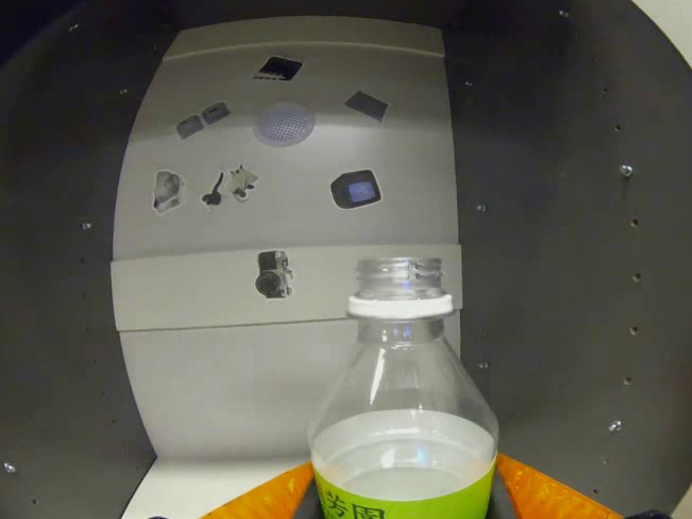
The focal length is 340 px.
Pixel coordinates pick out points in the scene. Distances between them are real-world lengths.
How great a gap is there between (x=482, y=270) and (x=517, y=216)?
0.215 ft

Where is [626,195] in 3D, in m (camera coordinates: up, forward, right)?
(0.046, 0.129, 0.143)

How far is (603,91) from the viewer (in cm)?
13.1

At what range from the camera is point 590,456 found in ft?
0.428

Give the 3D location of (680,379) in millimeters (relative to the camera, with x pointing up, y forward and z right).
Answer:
(-57, 86, 152)

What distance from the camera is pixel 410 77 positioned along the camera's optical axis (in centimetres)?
33.0

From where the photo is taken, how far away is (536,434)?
18.4 centimetres

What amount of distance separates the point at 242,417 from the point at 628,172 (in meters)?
0.359

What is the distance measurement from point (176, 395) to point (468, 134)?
0.391 m

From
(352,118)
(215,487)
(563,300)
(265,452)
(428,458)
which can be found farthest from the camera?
(352,118)

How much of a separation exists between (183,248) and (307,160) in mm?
144

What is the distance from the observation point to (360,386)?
94 millimetres

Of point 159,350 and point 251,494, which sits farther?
point 159,350

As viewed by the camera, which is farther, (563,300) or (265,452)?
(265,452)

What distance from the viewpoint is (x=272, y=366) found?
0.278 metres

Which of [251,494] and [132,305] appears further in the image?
[132,305]

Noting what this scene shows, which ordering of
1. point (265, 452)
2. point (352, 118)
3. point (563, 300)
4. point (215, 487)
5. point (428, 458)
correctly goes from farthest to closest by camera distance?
point (352, 118) > point (265, 452) > point (215, 487) > point (563, 300) > point (428, 458)

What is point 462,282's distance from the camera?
11.78 inches

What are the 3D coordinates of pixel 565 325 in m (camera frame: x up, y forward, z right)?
(-0.044, 0.174, 0.136)

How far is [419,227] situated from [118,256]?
11.55 inches

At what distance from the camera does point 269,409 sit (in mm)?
273

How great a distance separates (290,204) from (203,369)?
7.26 inches

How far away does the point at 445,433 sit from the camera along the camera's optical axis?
0.081 m
